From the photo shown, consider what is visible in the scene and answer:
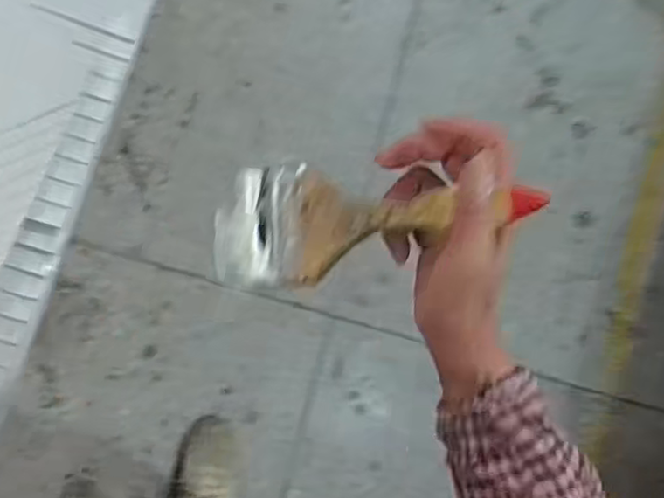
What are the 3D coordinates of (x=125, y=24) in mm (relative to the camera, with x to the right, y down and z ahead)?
(-152, -165, 508)

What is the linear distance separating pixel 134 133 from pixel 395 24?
20.59 inches

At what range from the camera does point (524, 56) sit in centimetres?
136.6

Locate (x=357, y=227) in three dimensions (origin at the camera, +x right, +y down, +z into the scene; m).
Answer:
(0.015, -0.013, 0.411)

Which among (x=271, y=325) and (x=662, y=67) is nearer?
(x=271, y=325)

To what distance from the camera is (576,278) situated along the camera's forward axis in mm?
1354

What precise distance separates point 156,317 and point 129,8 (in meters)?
0.780

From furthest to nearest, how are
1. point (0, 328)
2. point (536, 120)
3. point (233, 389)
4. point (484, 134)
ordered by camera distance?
1. point (536, 120)
2. point (233, 389)
3. point (0, 328)
4. point (484, 134)

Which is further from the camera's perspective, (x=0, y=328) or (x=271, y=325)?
(x=271, y=325)

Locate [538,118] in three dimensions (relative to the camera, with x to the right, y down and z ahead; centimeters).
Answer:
(39.4, -25.0, 135.3)

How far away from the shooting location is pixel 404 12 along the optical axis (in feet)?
4.329

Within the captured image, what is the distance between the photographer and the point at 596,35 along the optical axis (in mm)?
1478

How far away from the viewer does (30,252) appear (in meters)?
0.478

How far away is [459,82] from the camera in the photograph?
4.546ft

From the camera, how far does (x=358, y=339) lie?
1.270 meters

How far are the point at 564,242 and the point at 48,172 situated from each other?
1.094m

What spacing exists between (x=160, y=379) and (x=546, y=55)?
3.103 feet

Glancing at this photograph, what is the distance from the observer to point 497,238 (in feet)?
1.251

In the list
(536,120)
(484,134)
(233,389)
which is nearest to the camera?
(484,134)

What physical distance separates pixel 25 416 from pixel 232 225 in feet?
2.957

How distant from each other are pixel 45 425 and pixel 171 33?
0.716 metres

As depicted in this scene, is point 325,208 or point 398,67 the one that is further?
point 398,67

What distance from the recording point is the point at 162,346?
1.216m
